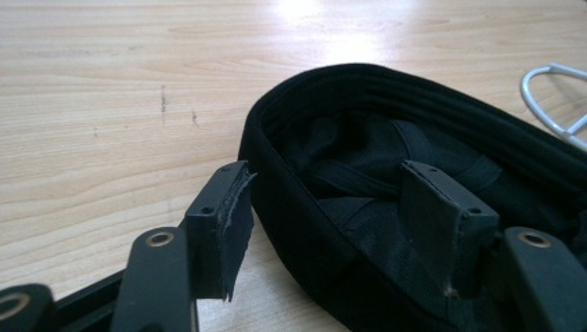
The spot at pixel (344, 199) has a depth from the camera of 17.4 cm.
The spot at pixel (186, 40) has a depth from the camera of 26.7 cm.
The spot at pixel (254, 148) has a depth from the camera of 12.4 cm.
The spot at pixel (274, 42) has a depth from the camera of 28.6 cm.
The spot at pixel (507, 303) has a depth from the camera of 6.1 cm.
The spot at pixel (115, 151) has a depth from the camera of 18.7 cm.
